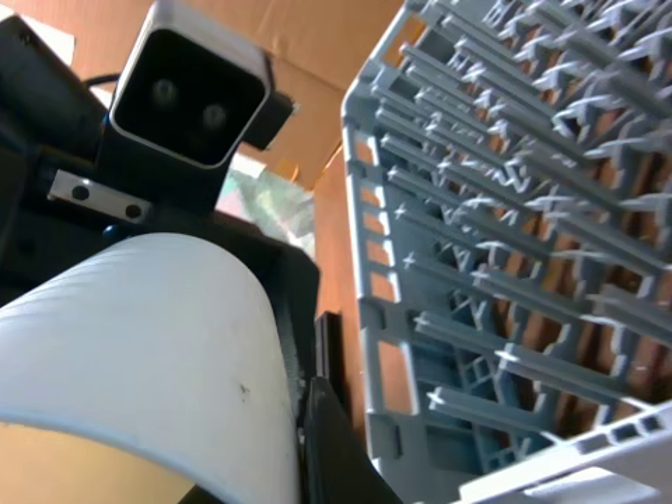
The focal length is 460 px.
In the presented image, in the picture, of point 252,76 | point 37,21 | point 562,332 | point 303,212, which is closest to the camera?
point 252,76

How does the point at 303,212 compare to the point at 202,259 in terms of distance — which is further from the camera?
the point at 303,212

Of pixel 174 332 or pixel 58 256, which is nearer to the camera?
pixel 174 332

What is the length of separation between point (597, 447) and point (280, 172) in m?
0.76

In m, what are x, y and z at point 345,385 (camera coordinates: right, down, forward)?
(0.009, 0.155, 0.533)

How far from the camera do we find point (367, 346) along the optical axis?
335 mm

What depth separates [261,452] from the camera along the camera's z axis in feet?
0.21

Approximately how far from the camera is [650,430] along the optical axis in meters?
0.17

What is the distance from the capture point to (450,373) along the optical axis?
0.36 m

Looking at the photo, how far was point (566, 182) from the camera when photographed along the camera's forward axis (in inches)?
11.18

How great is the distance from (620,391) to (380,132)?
363mm

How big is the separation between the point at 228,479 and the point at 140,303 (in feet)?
0.12

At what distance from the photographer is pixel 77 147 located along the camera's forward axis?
8.05 inches

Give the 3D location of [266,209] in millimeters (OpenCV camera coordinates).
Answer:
(-145, -88, 930)

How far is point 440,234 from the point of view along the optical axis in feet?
1.28

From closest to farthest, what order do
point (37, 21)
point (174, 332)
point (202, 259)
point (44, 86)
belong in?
point (174, 332)
point (202, 259)
point (44, 86)
point (37, 21)

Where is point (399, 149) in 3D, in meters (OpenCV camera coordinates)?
(0.060, -0.099, 0.445)

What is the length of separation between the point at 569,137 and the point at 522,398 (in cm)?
18.2

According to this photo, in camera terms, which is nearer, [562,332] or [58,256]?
[58,256]

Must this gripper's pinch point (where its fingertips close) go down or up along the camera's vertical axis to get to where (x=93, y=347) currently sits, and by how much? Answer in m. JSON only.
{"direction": "up", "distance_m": 0.020}

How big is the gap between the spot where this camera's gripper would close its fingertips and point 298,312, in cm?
7.0

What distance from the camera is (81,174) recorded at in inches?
6.24

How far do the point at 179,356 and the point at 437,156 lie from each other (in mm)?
457

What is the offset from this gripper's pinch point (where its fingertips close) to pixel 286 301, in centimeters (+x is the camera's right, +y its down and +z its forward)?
(-0.8, -1.6, 7.0)

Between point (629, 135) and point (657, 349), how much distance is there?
0.440ft

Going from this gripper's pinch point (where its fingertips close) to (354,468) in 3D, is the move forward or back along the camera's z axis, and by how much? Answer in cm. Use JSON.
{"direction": "back", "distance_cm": 3.1}

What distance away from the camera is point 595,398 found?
0.846 feet
